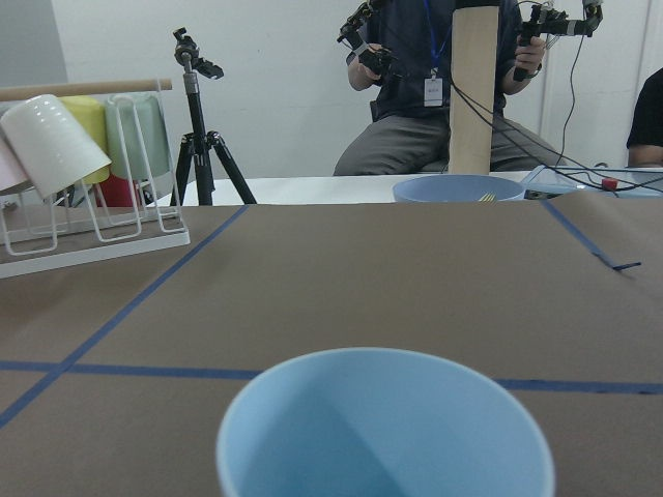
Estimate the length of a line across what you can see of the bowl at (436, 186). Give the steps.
Physical span: about 19.8 cm
Edge pixels: (393, 187), (524, 187)
Span in the image = 524 - 393 = 131 px
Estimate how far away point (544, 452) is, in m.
0.143
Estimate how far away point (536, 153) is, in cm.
136.2
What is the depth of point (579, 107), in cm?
234.2
